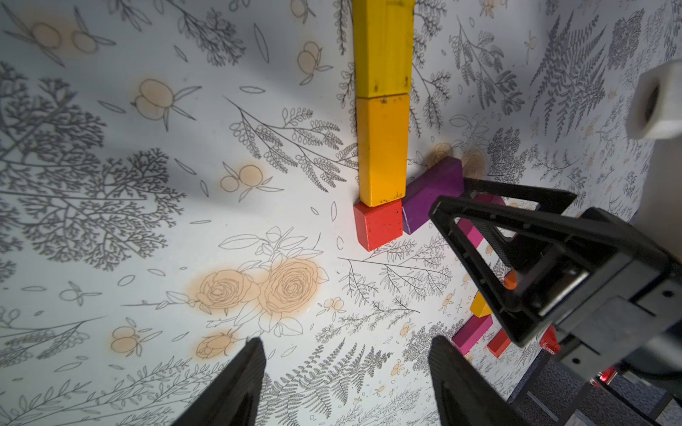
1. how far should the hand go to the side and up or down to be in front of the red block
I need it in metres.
Right: 0.022 meters / up: 0.009 meters
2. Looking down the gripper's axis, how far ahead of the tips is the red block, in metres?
Roughly 0.078 meters
